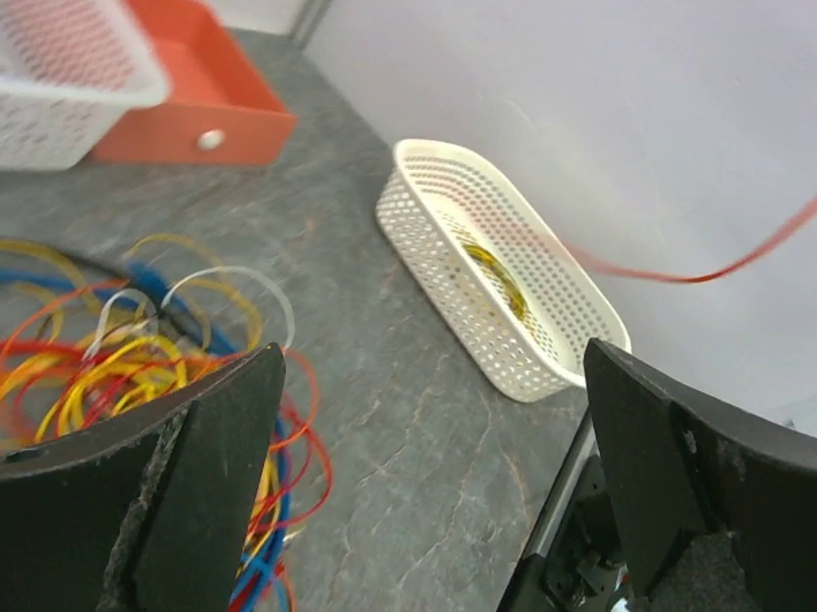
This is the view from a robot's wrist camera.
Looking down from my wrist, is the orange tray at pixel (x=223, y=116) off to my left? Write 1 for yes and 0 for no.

1

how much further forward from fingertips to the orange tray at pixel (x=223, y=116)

34.3 centimetres

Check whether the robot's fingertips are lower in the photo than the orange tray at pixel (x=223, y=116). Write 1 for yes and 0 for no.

1

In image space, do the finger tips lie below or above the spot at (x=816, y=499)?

above

